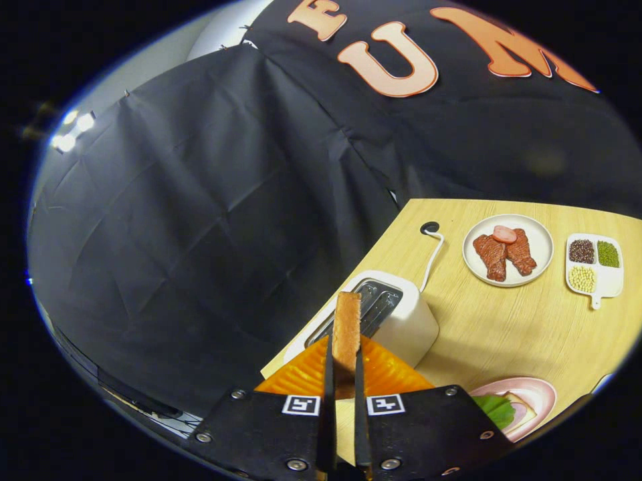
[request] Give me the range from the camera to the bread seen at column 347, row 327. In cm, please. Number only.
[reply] 12.6
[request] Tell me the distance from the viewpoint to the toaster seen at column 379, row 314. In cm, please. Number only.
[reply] 25.0
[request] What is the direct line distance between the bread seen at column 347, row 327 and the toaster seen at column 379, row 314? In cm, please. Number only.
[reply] 14.2
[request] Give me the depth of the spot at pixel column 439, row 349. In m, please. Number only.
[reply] 0.292
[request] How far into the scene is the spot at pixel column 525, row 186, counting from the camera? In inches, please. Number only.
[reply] 17.0
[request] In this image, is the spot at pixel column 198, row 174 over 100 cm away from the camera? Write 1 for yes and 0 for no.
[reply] 0
